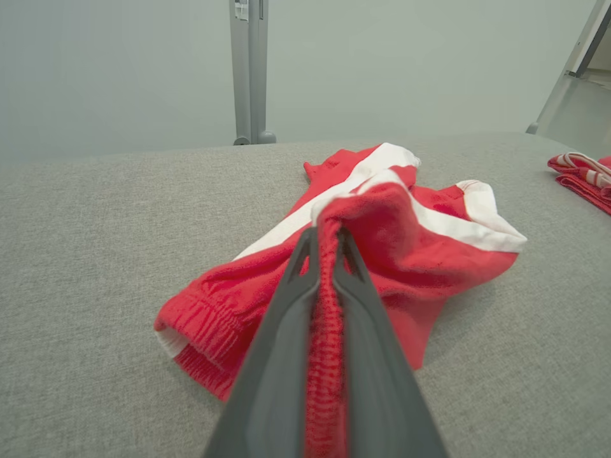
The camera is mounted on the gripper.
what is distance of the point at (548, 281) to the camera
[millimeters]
234 mm.
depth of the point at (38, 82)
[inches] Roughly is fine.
20 in.
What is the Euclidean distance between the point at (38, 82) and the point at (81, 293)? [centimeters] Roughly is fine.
52 cm.
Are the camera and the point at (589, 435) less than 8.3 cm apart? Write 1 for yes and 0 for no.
0
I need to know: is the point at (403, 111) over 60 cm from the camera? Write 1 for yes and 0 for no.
1
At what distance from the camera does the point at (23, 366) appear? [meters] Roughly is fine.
0.16 m.
